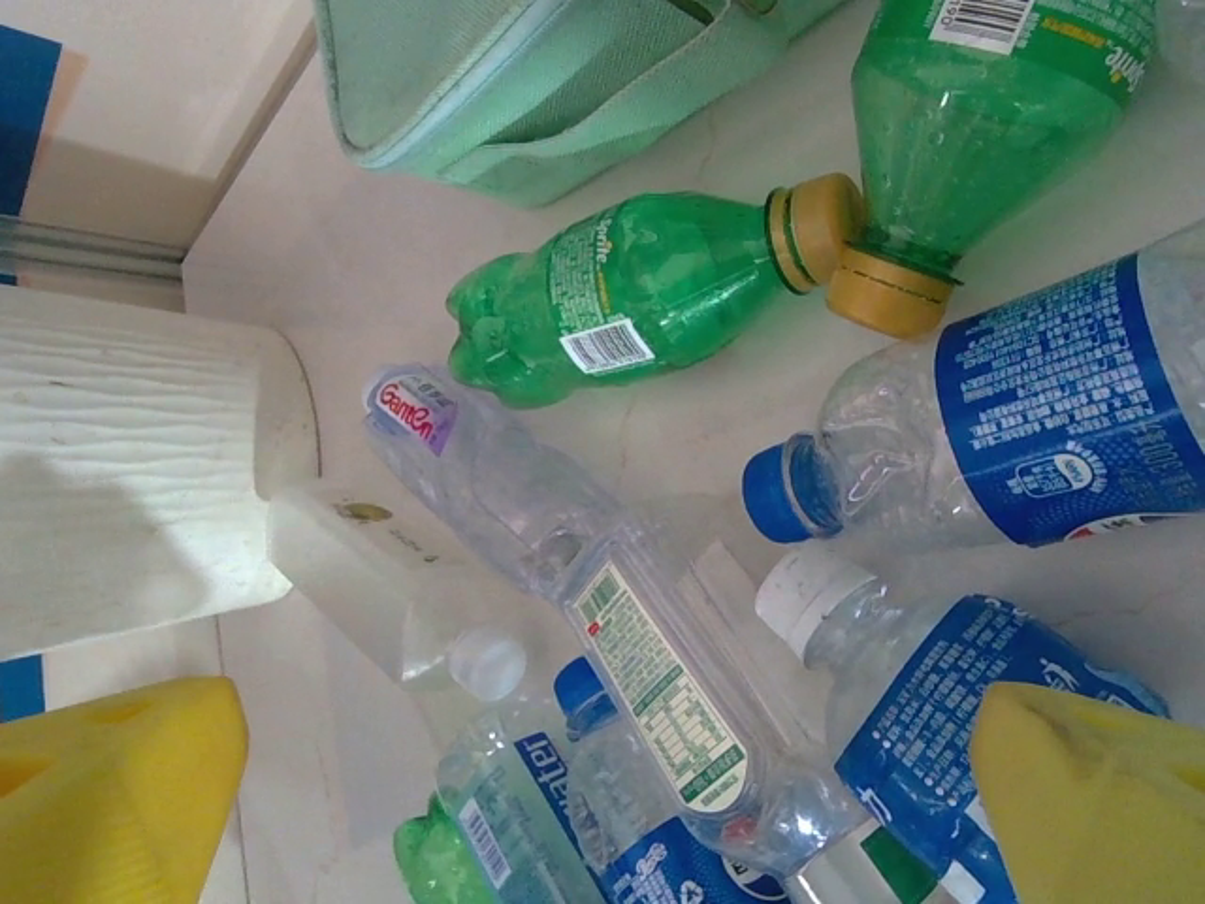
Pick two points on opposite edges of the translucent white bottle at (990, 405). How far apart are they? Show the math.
Real size ~ 5.3 cm
Opposite edges: (957, 322), (1045, 543)
Size in pixels = sqrt((1045 - 957)**2 + (543 - 322)**2) = 238 px
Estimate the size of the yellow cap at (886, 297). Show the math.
Real size ~ 2.9 cm
Opposite edges: (832, 278), (943, 317)
Size in pixels = sqrt((943 - 832)**2 + (317 - 278)**2) = 118 px
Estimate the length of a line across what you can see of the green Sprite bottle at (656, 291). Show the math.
Real size ~ 5.5 cm
Opposite edges: (631, 200), (678, 367)
Size in pixels = sqrt((678 - 631)**2 + (367 - 200)**2) = 173 px
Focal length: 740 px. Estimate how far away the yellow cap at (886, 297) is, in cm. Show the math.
Depth = focal length * real size / size in pixels = 740 * 2.9 / 118 = 18.2 cm
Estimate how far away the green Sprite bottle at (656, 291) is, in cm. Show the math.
Depth = focal length * real size / size in pixels = 740 * 5.5 / 173 = 23.5 cm
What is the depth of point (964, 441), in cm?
16.0
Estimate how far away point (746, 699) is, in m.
0.201
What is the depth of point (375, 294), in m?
0.462
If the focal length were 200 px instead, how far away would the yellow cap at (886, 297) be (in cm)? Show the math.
Depth = focal length * real size / size in pixels = 200 * 2.9 / 118 = 4.9 cm
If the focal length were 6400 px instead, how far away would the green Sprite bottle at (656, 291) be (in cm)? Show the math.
Depth = focal length * real size / size in pixels = 6400 * 5.5 / 173 = 203.5 cm
